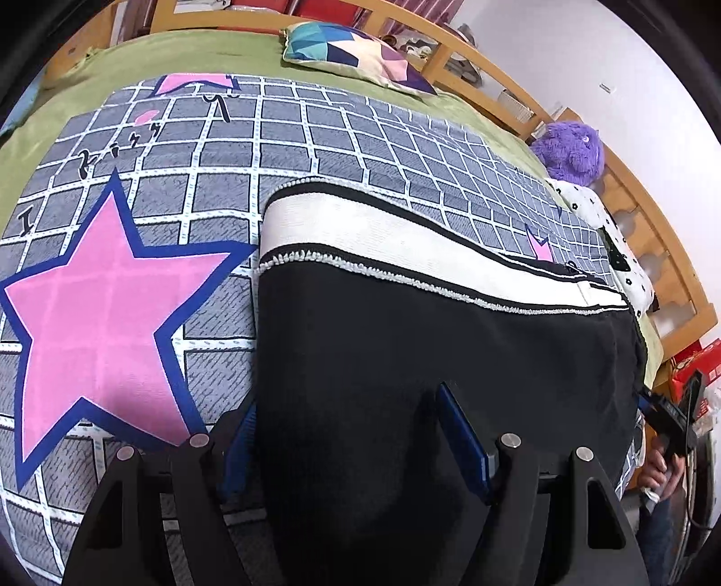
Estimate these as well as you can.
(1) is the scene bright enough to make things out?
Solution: yes, it's well lit and the middle of the view is easy to see.
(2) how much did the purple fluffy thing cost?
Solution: can't tell from a photo
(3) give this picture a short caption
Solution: robot gripper over clothing on a star-patterned bed
(4) Which has the larger distance to the camera, the black pants at (406, 338) or the grey checked blanket at (316, 122)? Format: JSON
Solution: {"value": "grey checked blanket"}
